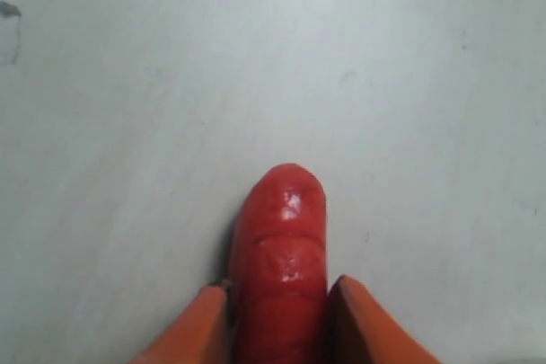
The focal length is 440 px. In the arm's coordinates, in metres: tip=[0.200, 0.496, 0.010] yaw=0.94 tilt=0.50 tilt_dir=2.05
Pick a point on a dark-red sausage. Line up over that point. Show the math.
Dark-red sausage: at (277, 270)
Spot straight below the gripper: (284, 313)
Gap right in the image ≈ -0.006 m
Gap up in the image ≈ 0.012 m
Image right, in the arm's axes = (cos(yaw), sin(yaw)) = (cos(0.94), sin(0.94)) = (0.590, 0.808)
Image up, in the arm's axes = (-sin(yaw), cos(yaw)) = (-0.808, 0.590)
Move = gap right × image right + gap up × image up = -0.006 × (0.590, 0.808) + 0.012 × (-0.808, 0.590) = (-0.013, 0.002) m
Target = tip + move = (0.200, 0.496) + (-0.013, 0.002) = (0.187, 0.498) m
Distance to move = √((-0.013)² + 0.002²) = 0.013 m
Already lined up (within 0.02 m)? 0.013 < 0.02, so yes
